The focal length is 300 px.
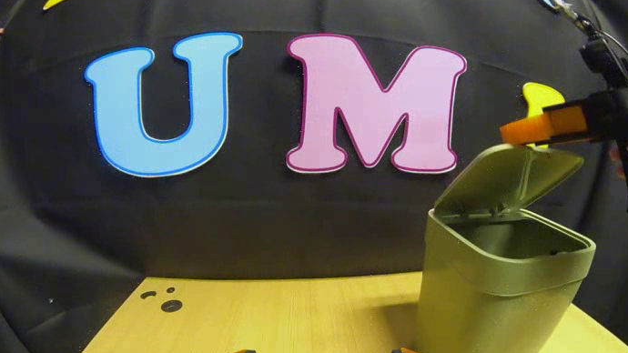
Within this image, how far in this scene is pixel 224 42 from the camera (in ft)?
1.484

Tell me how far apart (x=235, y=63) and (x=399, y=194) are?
1.412 feet

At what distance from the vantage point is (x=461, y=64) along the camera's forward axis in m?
0.514

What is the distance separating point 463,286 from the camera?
27.4 cm

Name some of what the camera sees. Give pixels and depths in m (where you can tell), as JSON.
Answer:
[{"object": "lid", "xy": [509, 176]}, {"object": "bin", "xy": [497, 299], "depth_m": 0.227}]

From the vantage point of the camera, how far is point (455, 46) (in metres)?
0.508

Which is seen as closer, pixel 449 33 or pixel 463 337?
pixel 463 337

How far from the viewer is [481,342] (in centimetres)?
24.1

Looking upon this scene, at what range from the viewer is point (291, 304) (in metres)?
0.583

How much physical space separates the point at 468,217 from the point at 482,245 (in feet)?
0.241

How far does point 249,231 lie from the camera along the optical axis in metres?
0.593

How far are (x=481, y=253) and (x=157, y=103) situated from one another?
0.561 meters

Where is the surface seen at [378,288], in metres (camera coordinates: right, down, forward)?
(0.154, 0.298, 0.628)

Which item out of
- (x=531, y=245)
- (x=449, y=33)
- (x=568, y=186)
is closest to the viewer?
(x=531, y=245)

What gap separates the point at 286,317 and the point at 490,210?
1.502 feet

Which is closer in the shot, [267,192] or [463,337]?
[463,337]

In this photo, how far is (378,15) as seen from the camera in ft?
1.561

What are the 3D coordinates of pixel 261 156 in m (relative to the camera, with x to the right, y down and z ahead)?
(-0.097, -0.045, 0.535)
